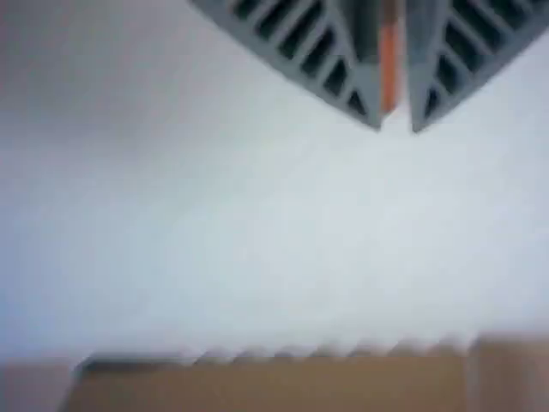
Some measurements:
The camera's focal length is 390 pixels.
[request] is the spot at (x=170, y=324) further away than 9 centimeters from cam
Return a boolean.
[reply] true
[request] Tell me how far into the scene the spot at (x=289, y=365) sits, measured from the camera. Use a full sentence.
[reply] The image puts the spot at (x=289, y=365) at a depth of 20.4 centimeters.
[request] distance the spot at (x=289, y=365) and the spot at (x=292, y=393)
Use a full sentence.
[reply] From the spot at (x=289, y=365) to the spot at (x=292, y=393) it is 1.4 centimeters.
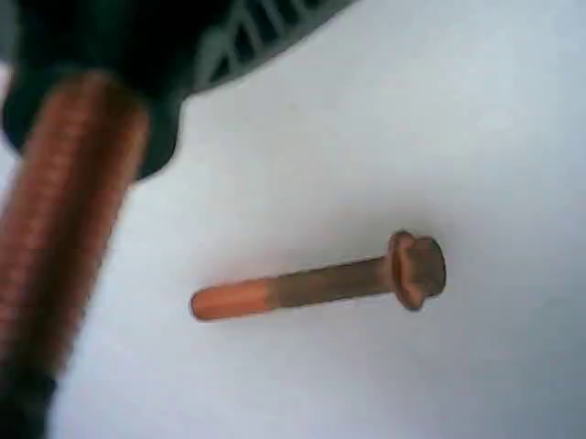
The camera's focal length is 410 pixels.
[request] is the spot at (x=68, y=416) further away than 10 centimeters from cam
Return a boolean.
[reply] true
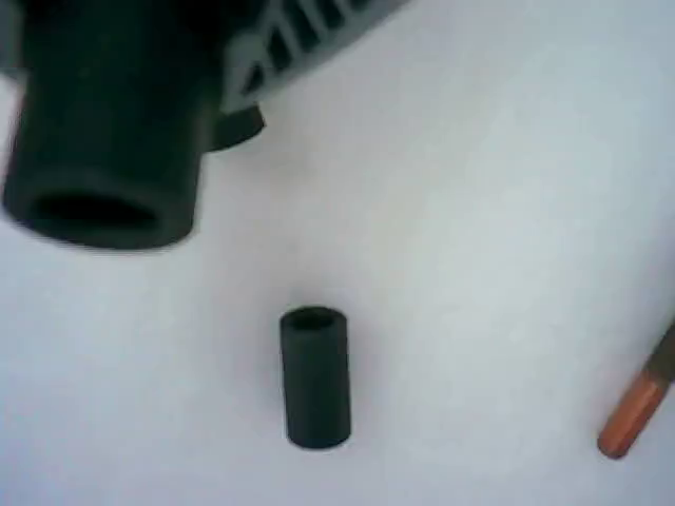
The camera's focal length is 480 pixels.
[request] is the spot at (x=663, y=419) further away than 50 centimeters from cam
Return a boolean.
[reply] false
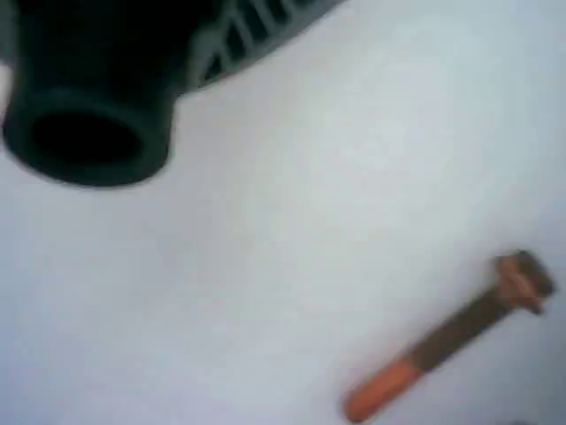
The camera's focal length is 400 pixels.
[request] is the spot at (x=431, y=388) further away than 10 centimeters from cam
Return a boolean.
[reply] true
